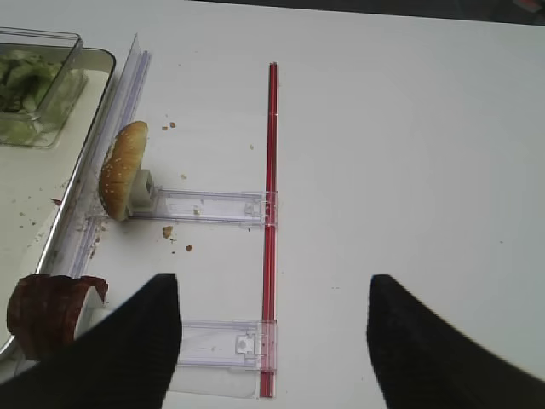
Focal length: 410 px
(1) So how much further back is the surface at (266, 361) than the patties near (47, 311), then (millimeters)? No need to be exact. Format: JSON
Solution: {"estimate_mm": 49}
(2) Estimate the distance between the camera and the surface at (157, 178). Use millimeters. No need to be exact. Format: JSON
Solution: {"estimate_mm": 421}
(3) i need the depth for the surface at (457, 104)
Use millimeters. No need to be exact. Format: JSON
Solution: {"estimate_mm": 525}
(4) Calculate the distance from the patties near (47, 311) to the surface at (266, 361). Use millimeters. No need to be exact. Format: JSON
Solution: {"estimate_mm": 160}
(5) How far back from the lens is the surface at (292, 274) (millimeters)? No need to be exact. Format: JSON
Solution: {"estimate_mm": 369}
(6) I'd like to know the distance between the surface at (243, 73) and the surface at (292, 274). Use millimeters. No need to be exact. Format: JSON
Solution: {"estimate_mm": 282}
